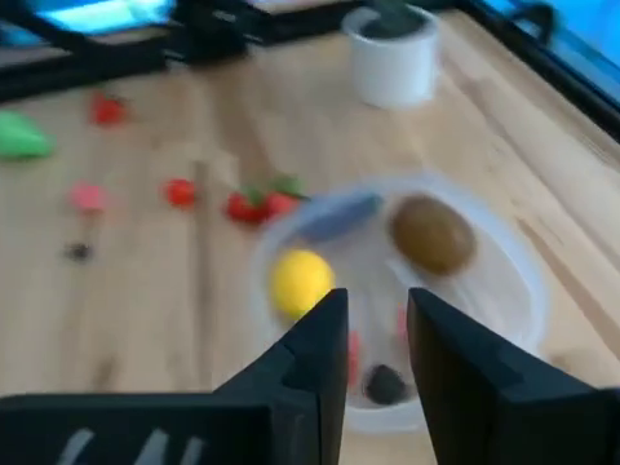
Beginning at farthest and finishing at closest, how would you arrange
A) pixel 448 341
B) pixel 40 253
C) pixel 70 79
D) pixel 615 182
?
pixel 70 79 → pixel 40 253 → pixel 615 182 → pixel 448 341

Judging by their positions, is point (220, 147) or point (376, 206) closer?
point (376, 206)

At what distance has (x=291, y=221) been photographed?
35.0cm

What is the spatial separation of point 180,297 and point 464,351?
0.30 m

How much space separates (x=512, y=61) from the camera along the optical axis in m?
0.50

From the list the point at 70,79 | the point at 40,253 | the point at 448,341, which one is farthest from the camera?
the point at 70,79

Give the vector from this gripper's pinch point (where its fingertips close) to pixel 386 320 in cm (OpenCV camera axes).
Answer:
(3.5, 4.4, 18.8)

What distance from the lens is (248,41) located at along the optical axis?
592 mm

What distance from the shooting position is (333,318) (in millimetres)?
86

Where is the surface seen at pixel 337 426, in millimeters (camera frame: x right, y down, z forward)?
(6, 38, 81)

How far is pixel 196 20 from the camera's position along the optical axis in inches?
22.04

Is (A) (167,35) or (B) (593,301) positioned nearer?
(B) (593,301)

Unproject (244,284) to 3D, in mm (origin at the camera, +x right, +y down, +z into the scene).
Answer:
(-50, 41, 334)

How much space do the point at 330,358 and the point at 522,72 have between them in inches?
20.84

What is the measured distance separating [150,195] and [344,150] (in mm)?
197

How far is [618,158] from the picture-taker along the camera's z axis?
14.56 inches

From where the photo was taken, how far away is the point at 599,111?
401 mm

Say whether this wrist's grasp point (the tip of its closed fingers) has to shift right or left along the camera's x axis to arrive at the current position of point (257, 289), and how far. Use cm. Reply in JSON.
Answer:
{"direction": "left", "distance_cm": 5.9}

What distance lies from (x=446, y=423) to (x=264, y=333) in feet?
0.78

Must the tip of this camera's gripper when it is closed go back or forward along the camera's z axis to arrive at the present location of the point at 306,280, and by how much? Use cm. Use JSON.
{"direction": "forward", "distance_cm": 17.2}

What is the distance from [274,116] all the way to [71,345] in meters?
0.30

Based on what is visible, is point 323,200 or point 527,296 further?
point 323,200

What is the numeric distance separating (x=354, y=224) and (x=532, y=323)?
15.4 centimetres

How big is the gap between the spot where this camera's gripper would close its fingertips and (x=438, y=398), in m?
0.03

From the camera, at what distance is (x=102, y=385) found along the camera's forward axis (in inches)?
11.63

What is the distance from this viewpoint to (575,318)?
0.28m

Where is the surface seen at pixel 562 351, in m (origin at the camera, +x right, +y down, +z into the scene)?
(0.166, 0.079, 0.261)
